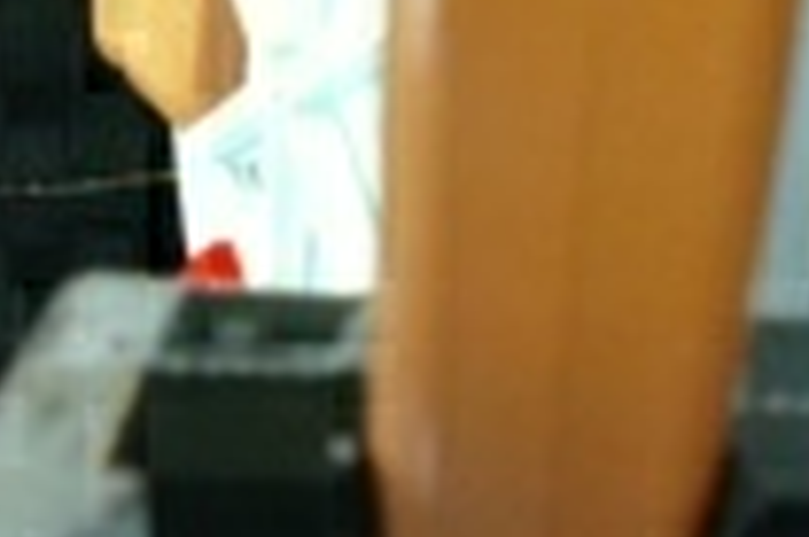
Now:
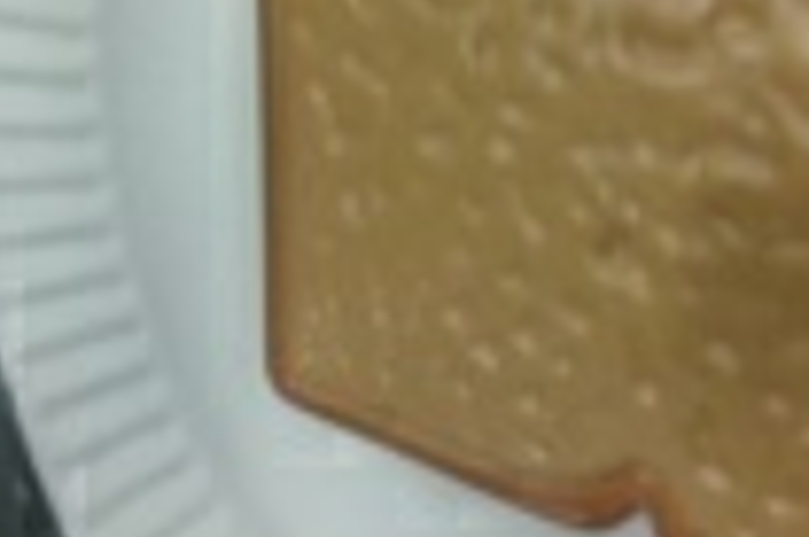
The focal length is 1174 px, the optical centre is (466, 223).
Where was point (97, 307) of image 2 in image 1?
out of view
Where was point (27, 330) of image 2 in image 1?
out of view
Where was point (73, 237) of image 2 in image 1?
out of view
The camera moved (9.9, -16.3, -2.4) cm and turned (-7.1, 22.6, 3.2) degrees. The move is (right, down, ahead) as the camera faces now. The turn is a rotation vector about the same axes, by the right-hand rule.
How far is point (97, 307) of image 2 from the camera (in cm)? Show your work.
In image 1: out of view, so can't triangulate
Estimated depth ≈ 18.3 cm
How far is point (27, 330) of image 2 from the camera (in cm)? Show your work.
In image 1: out of view, so can't triangulate
Estimated depth ≈ 18.7 cm
